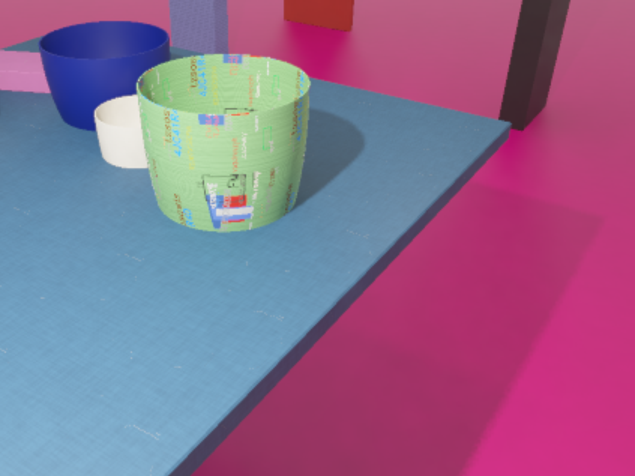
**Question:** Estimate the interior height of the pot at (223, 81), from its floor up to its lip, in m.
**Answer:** 0.149

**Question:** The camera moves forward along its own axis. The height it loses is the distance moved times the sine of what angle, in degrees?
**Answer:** 32

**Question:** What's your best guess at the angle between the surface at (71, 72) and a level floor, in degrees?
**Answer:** 88

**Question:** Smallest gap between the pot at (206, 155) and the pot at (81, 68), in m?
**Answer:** 0.146

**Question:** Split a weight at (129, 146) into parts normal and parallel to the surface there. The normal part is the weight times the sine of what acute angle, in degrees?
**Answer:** 3

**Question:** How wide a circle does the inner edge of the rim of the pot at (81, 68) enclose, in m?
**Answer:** 0.193

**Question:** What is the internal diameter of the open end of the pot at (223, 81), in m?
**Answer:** 0.200

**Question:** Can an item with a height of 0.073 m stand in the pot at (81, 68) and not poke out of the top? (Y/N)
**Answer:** Y

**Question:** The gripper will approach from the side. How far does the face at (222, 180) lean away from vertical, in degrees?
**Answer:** 4

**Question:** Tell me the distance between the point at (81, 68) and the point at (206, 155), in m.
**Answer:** 0.348

